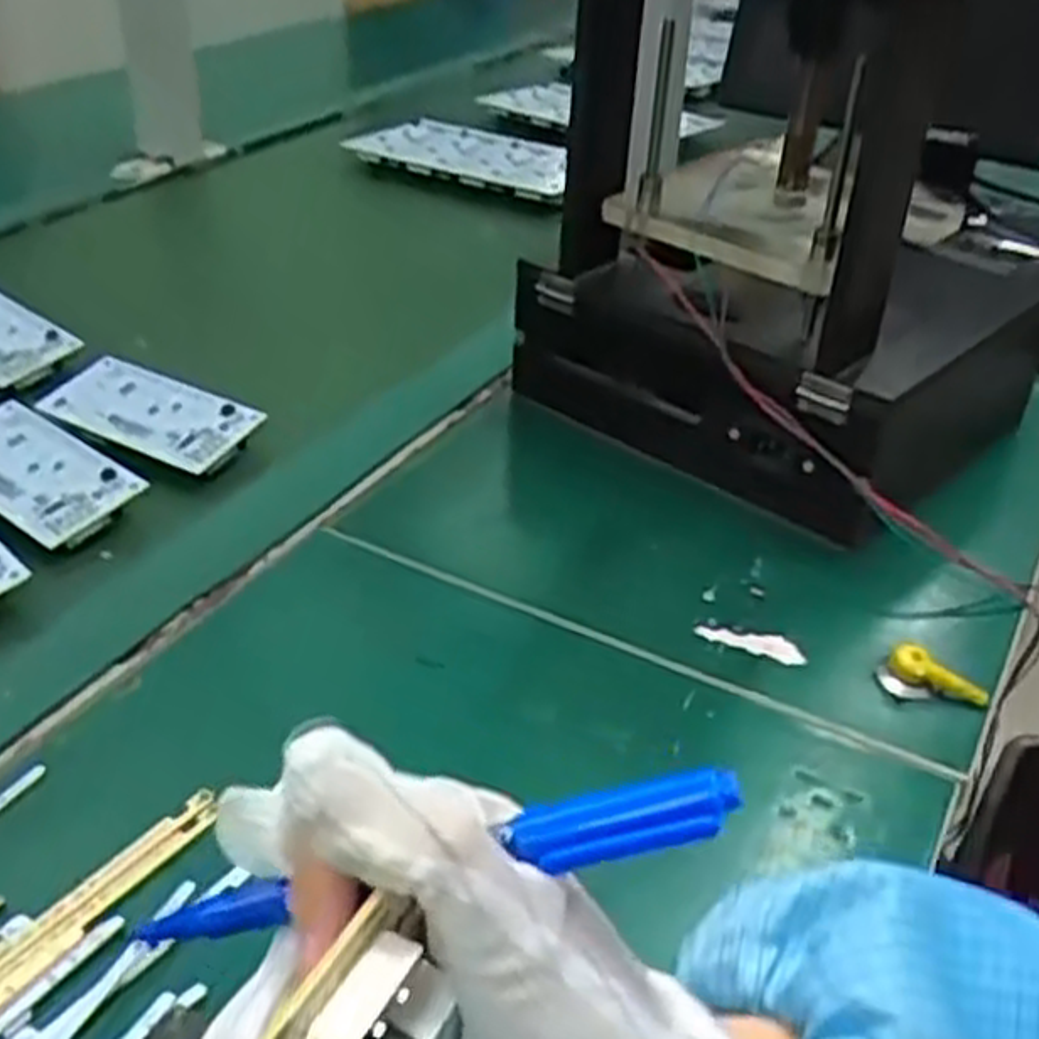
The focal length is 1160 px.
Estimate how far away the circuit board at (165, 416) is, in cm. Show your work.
Edges: (35, 403), (265, 419)
Physical span ≈ 11.5 cm
Span in the image = √((265 − 35)² + (419 − 403)²) = 231 px
Depth = focal length × physical span / span in the image = 1160 × 11.5 / 231 = 57.7 cm
